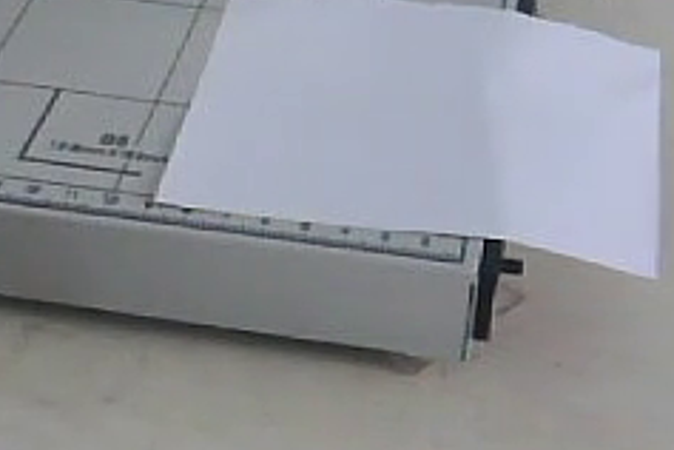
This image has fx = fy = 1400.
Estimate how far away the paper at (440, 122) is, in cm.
39.0
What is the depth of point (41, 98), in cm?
38.7
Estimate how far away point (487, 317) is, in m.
0.352
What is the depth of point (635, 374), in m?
0.367
